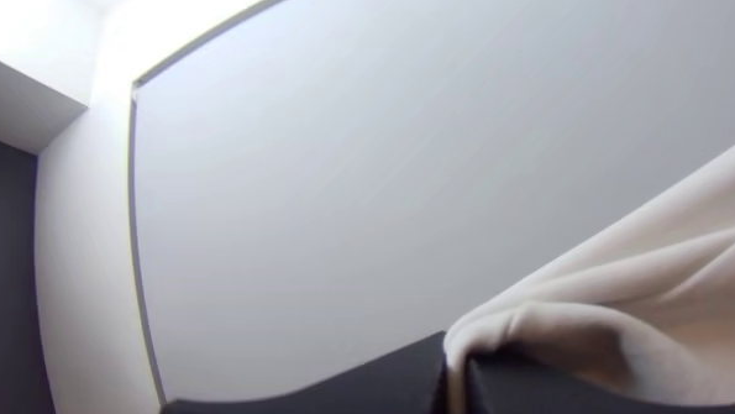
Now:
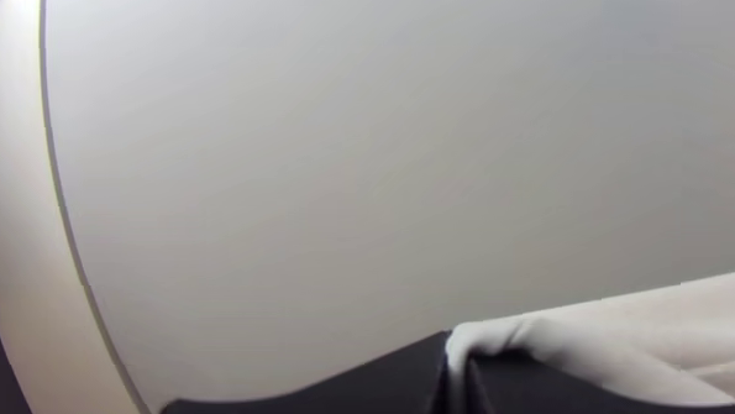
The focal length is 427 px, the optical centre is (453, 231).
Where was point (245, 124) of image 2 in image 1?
[347, 362]
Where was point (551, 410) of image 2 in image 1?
on the gripper
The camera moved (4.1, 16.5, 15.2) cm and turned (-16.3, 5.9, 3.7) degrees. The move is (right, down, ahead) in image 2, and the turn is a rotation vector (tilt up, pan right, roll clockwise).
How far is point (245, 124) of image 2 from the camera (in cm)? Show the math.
In image 1: (347, 362)
Lens distortion: too large to triangulate
Depth: about 47.0 cm
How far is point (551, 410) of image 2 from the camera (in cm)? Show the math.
In image 1: it moves with the camera, so can't triangulate
Depth: about 5.3 cm
